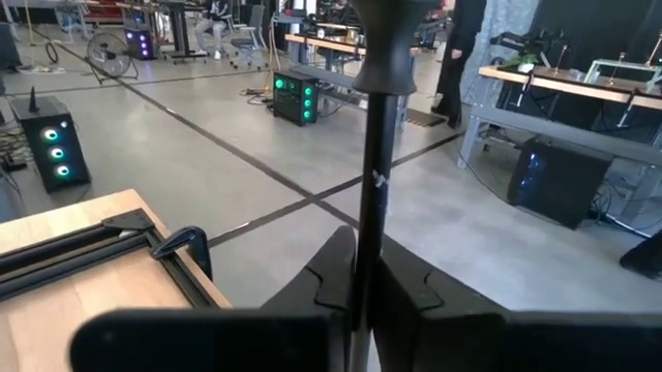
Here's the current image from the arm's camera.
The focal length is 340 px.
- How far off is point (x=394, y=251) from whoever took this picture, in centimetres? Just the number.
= 8.5
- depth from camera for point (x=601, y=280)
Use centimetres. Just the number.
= 172.8
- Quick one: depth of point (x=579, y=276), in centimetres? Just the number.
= 174.9
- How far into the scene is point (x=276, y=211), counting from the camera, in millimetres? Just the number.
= 2136
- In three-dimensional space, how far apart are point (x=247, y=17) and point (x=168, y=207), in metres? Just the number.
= 4.505
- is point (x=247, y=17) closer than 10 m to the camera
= yes
